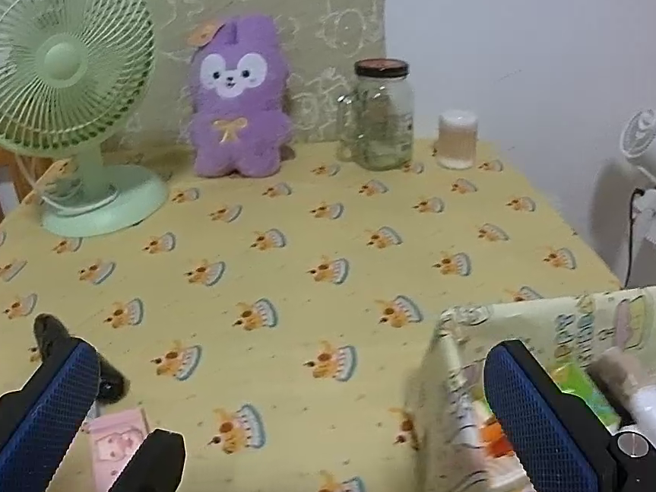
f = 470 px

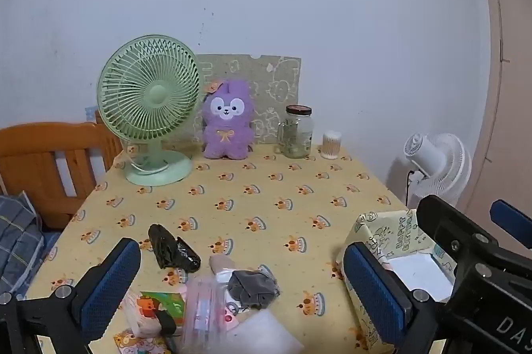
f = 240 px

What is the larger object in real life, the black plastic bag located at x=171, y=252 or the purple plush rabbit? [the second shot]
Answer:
the purple plush rabbit
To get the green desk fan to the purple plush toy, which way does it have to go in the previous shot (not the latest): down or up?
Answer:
down
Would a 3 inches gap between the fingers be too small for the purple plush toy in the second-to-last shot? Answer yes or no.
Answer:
yes
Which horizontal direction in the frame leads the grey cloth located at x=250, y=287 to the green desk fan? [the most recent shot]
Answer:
left
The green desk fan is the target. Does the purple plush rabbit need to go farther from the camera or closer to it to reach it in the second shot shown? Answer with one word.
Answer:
closer
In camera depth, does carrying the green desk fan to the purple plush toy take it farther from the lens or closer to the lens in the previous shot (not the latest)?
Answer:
farther
